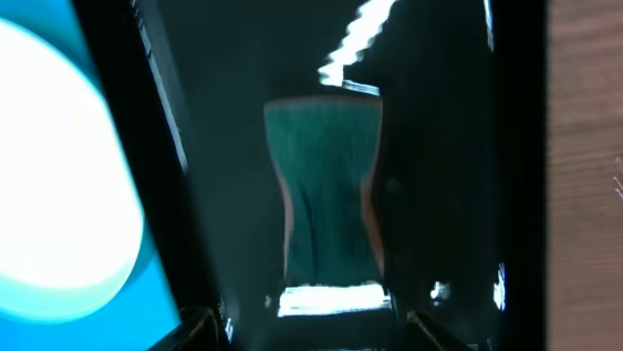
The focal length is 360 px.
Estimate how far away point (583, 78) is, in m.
0.168
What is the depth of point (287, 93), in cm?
18.9
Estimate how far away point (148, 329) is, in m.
0.253
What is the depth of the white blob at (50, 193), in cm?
22.7
